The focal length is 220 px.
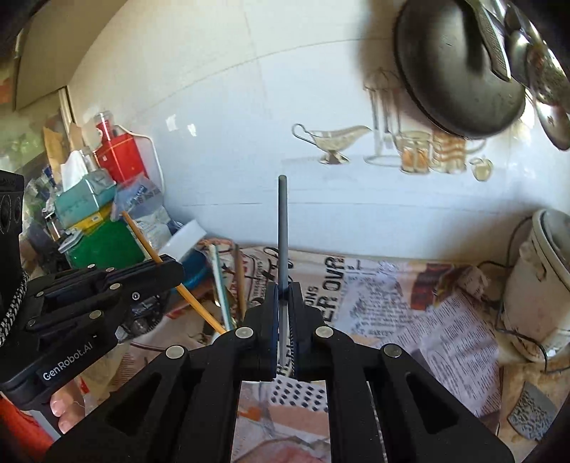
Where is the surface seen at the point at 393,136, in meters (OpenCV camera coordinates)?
(0.185, -0.158, 0.294)

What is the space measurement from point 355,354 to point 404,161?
1.144ft

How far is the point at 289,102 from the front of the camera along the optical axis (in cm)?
32.3

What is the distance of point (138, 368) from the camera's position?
358 millimetres

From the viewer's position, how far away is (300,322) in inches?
3.44

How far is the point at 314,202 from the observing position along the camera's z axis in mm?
429

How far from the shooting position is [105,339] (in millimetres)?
69

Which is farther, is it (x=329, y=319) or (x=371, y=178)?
(x=329, y=319)

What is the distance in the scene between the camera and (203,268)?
520mm

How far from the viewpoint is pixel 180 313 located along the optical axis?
1.586 ft

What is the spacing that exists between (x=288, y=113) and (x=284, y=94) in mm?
34

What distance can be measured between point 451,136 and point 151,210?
2.124 feet

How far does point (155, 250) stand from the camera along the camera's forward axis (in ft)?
1.482

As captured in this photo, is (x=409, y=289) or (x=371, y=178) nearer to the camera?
(x=371, y=178)

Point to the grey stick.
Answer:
[282, 228]

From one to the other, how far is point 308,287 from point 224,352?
0.429m

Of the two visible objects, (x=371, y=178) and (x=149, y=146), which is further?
(x=149, y=146)

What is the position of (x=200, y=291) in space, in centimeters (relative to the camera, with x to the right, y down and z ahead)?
(-19.1, 13.6, 50.3)
